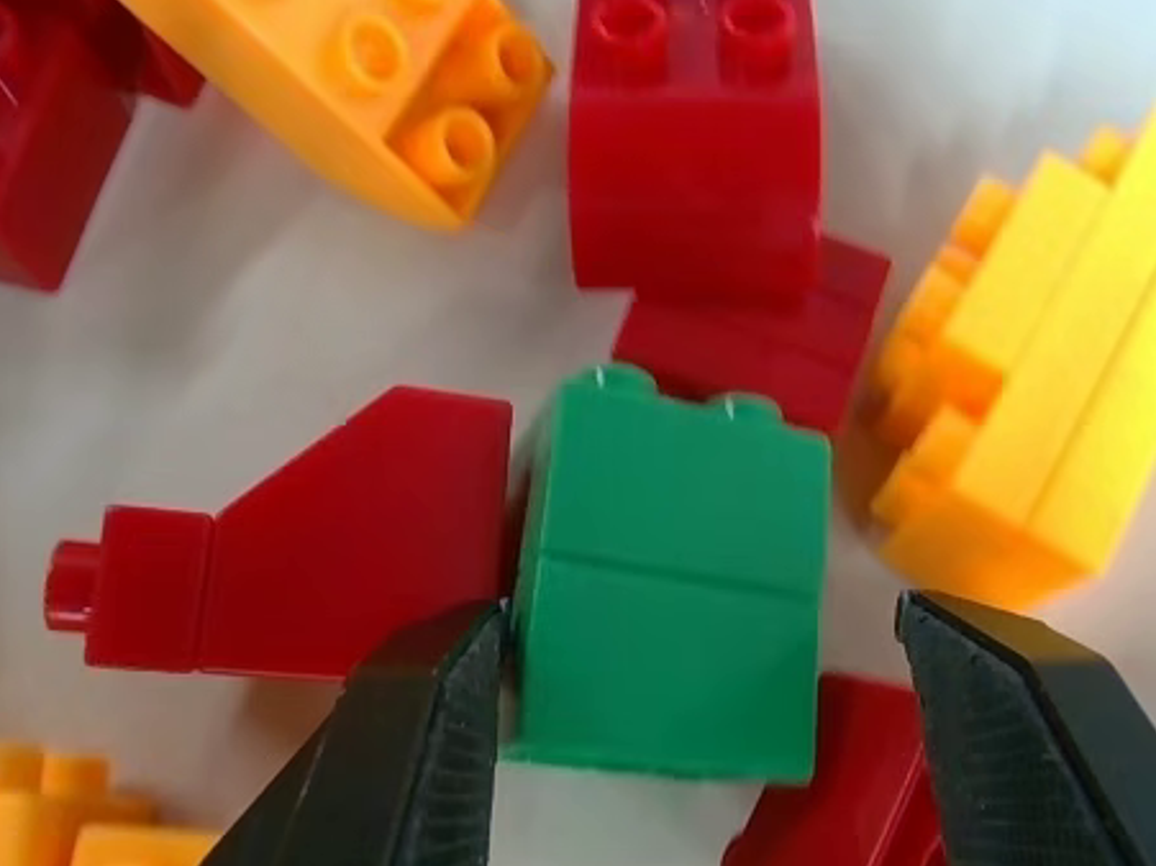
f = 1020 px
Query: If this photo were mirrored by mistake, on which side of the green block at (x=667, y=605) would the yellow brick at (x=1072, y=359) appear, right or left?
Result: left
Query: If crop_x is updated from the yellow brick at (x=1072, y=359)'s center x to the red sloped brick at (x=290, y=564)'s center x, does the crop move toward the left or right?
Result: left
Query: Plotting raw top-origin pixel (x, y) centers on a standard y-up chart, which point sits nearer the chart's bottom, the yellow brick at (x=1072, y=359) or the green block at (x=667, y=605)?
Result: the yellow brick
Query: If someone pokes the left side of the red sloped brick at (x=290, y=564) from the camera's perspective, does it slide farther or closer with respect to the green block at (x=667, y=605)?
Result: closer
